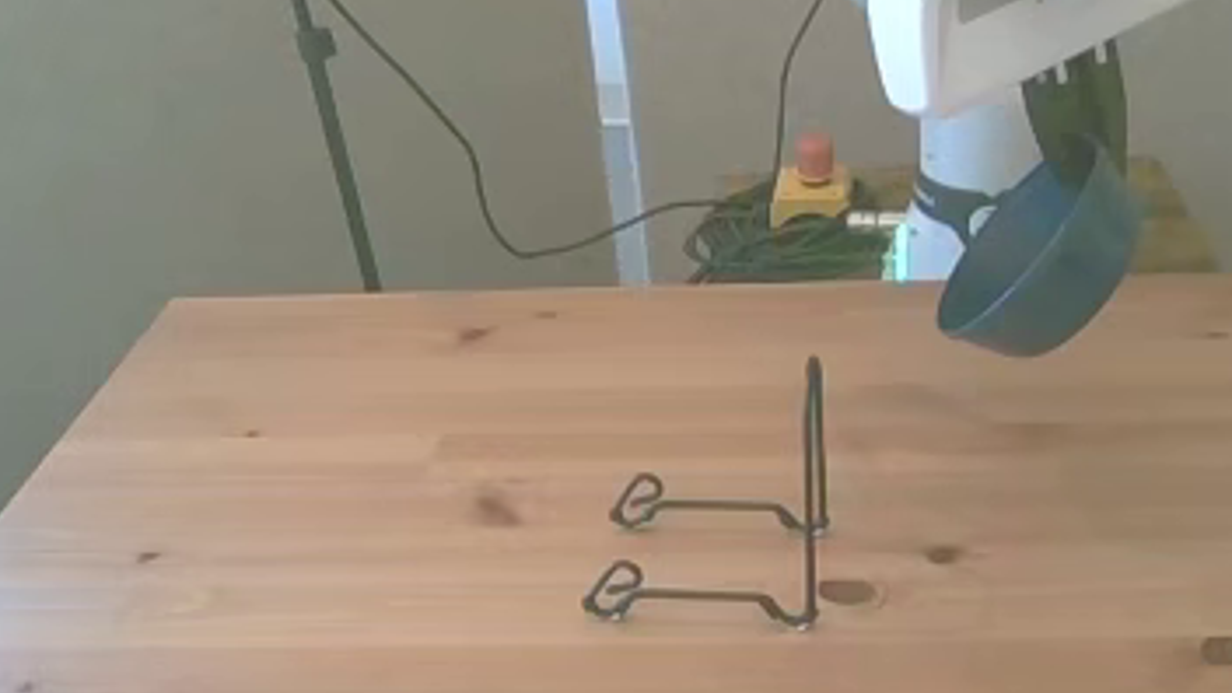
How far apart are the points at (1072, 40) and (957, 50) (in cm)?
7.1
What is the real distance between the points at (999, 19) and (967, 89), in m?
0.04
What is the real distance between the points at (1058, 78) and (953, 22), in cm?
7.6
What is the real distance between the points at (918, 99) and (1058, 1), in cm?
8.9
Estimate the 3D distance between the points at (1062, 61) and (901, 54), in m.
0.09
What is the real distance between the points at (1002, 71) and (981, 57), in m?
0.01
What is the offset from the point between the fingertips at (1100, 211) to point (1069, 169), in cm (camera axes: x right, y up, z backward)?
-2.0, 2.0, 1.7
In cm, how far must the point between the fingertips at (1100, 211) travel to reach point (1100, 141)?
4.1
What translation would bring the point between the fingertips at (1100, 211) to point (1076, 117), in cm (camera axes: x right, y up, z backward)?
-2.1, 4.3, 3.8
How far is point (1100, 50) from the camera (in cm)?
69.5
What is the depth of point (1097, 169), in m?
0.71
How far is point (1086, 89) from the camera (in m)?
0.70
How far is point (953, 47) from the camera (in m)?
0.64
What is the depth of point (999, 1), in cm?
65.0
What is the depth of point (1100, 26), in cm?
68.3
